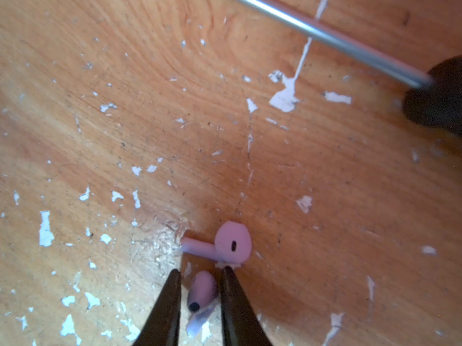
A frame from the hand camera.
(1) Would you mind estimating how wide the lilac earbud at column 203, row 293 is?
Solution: 12 mm
